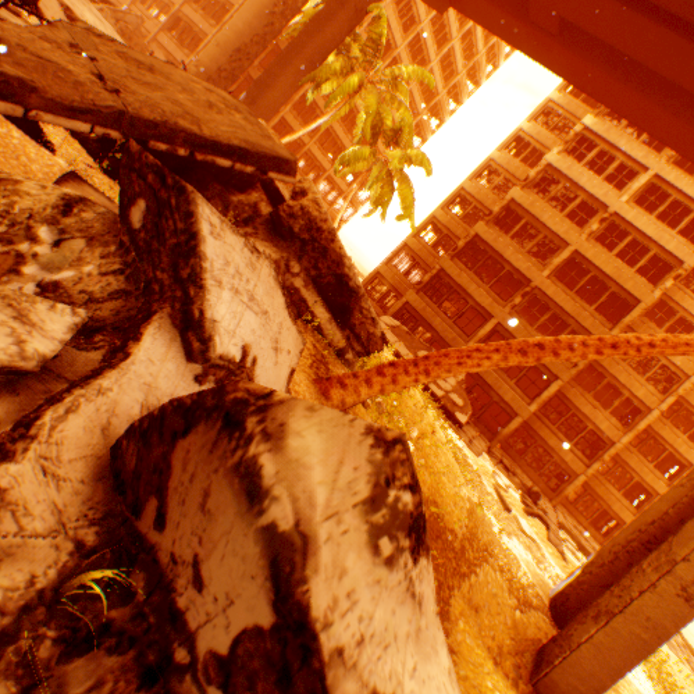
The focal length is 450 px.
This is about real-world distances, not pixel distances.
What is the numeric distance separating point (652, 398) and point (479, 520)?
1983 centimetres

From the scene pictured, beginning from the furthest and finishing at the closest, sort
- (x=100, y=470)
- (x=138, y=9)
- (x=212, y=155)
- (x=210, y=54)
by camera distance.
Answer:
(x=138, y=9) > (x=210, y=54) > (x=212, y=155) > (x=100, y=470)

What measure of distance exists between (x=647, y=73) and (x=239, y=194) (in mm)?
19383

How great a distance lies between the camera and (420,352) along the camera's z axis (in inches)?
963

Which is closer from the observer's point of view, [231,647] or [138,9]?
[231,647]

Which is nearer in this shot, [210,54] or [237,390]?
[237,390]

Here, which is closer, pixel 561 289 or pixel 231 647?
pixel 231 647

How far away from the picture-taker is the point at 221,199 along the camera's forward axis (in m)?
7.79

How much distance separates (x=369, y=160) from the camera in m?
22.8

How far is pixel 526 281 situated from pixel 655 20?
1358 cm

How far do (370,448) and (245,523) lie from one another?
52 centimetres

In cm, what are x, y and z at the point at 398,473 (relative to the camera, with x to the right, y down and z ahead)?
(20, 48, 176)

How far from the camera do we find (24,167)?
4.55 meters

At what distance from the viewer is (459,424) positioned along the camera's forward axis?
862 inches

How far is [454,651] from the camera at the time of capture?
10242mm

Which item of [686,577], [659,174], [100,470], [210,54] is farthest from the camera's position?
[659,174]

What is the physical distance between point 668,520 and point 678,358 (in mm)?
17775

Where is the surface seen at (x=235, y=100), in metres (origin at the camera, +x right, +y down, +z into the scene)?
(-1.81, -4.05, 7.13)

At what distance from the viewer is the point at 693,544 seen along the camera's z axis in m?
10.8

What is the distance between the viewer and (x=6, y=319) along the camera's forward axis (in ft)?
6.67

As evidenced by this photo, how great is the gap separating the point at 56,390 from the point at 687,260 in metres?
28.7

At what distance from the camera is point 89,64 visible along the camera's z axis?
498cm

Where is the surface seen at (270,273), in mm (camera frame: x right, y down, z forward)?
(-614, -611, 3621)
